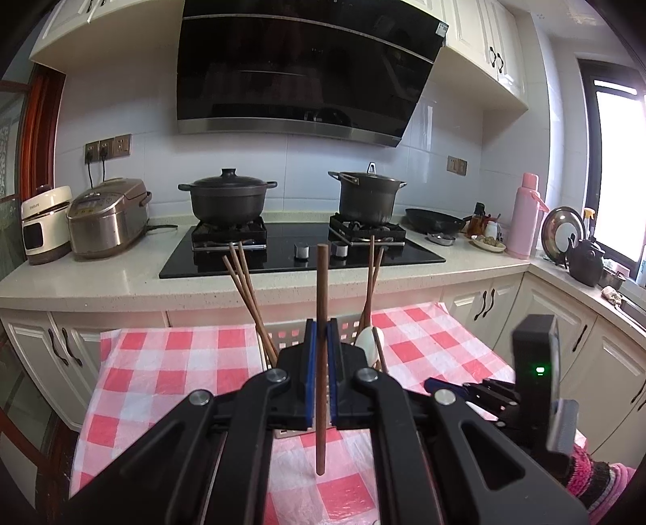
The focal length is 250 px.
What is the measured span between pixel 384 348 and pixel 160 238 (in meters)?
0.760

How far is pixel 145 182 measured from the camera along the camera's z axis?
2.569 feet

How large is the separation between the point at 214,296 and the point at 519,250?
1.166 meters

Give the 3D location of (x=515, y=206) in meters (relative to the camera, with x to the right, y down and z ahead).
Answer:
(0.873, -0.270, 0.852)

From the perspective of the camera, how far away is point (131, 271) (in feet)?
1.570

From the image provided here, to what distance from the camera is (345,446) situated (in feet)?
0.881

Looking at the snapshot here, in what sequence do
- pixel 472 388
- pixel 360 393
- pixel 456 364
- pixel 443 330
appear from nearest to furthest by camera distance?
pixel 360 393, pixel 472 388, pixel 456 364, pixel 443 330

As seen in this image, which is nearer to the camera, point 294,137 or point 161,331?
point 161,331

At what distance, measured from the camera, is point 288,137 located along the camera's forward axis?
912mm

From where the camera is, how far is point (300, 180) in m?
0.999

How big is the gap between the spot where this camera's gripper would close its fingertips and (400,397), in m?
0.068

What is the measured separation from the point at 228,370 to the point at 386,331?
338mm

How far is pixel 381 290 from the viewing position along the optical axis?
0.568 metres

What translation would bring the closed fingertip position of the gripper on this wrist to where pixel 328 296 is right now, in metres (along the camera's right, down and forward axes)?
(0.014, 0.030, 0.397)

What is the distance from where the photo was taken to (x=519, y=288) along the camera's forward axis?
0.901 m

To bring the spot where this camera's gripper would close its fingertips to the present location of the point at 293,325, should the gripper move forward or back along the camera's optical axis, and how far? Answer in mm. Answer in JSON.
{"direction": "forward", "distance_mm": 167}

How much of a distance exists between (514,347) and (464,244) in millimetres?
990

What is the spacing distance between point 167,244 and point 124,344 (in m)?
0.368

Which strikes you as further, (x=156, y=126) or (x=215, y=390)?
(x=156, y=126)

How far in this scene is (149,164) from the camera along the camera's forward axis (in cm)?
76.2

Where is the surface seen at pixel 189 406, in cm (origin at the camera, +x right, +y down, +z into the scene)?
(-4.2, 4.5, 6.2)

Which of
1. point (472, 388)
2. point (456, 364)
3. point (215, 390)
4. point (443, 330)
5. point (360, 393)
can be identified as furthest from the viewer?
point (443, 330)

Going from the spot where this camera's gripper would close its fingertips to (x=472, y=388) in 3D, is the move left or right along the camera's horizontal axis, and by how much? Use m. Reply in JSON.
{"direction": "right", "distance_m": 0.151}

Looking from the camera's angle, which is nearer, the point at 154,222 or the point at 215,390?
the point at 215,390

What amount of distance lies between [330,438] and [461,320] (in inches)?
28.24

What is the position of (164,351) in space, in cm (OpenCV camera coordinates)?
(-30.4, 16.5, 39.1)

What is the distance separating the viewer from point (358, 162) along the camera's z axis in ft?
3.421
